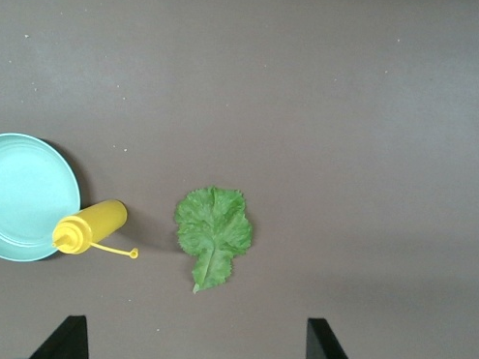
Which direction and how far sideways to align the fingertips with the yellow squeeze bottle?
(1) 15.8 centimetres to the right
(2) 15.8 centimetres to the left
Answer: 2
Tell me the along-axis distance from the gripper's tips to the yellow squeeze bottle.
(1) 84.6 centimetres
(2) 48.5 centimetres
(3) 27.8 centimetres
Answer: 3
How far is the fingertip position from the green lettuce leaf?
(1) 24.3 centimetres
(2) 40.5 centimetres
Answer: 2
